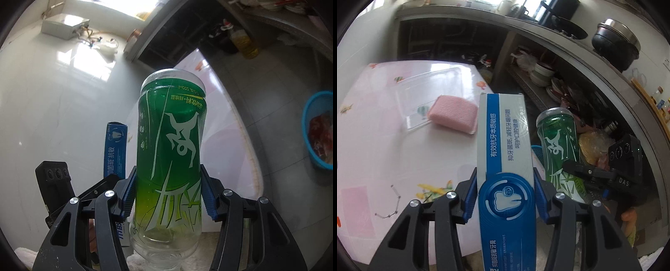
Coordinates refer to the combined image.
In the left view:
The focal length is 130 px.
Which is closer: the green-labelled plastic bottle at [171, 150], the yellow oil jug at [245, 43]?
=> The green-labelled plastic bottle is the nearer one.
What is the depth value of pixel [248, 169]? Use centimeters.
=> It's roughly 14.1 centimeters from the lens.
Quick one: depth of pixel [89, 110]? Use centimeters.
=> 66.4 centimeters from the camera.
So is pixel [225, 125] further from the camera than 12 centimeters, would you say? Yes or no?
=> Yes
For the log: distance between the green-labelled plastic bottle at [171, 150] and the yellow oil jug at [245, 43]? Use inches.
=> 40.9 inches
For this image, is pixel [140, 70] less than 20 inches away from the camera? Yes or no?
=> No
